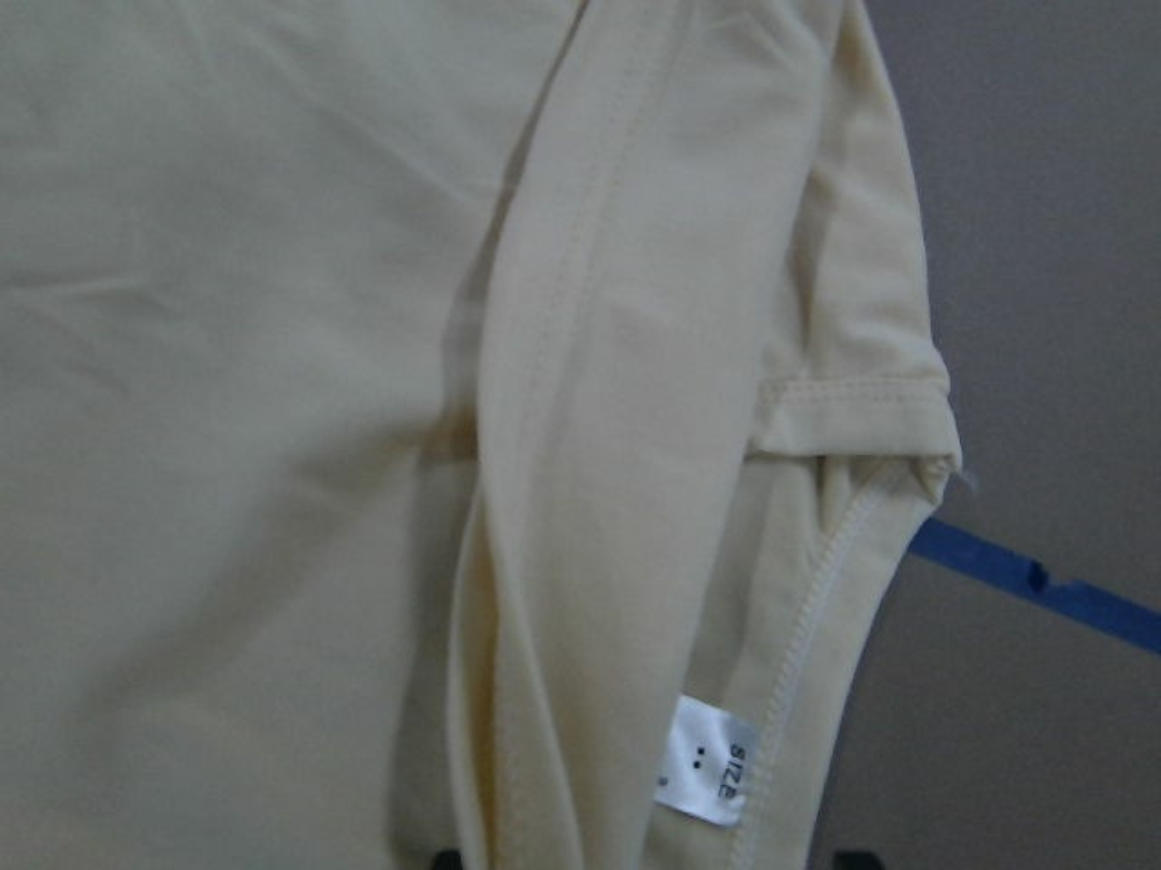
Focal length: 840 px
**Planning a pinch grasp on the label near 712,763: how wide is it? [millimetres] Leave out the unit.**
17

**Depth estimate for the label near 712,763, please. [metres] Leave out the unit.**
0.166

